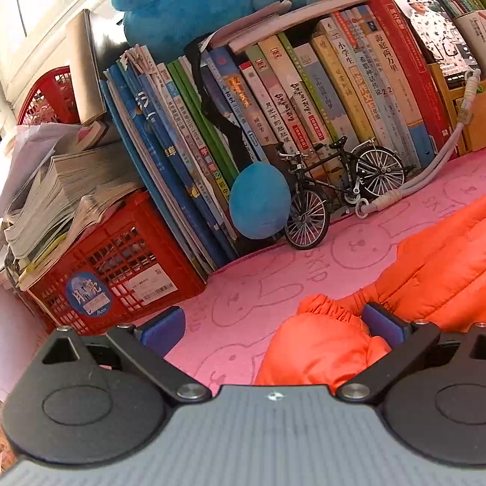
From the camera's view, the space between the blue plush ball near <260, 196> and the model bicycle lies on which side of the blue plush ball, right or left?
Right.

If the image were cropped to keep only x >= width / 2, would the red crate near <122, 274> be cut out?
Yes.

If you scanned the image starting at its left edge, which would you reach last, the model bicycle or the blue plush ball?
The model bicycle.

